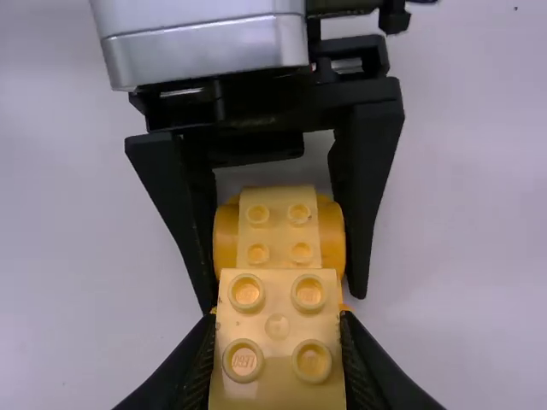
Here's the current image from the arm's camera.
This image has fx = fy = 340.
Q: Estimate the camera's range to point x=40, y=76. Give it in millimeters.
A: 246 millimeters
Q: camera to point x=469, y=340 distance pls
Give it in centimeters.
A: 14.6 centimeters
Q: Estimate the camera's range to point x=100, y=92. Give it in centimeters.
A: 23.5 centimeters
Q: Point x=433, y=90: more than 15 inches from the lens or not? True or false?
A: false
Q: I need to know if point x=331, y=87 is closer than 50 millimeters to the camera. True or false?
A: false
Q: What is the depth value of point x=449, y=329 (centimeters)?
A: 14.8 centimeters
